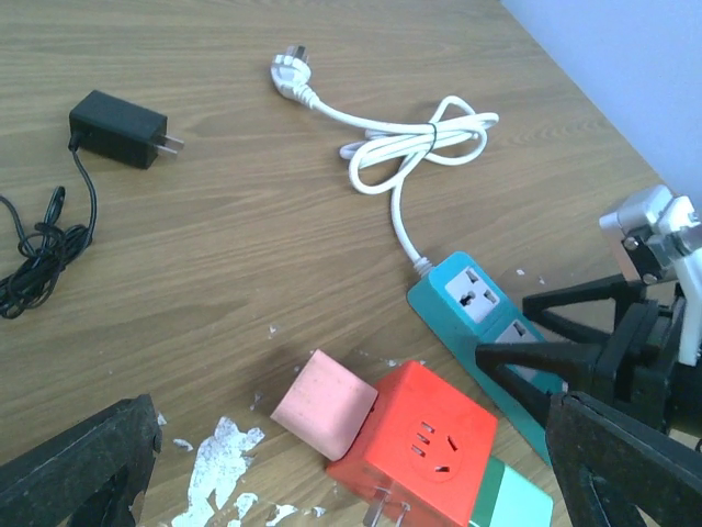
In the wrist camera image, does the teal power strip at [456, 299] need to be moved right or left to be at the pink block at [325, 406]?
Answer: Left
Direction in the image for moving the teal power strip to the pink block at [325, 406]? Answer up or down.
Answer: Down
